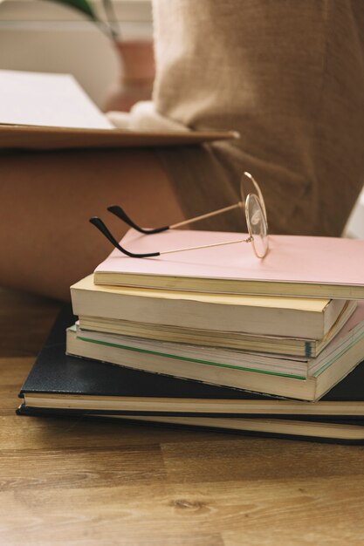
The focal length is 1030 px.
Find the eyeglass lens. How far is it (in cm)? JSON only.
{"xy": [257, 225], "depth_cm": 79.4}
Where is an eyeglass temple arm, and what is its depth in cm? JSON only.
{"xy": [153, 255], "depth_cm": 80.0}
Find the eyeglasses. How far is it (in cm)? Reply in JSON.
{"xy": [245, 204], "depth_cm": 79.4}
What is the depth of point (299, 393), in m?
0.74
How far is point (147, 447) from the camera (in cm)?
76.9
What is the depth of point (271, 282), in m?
0.74
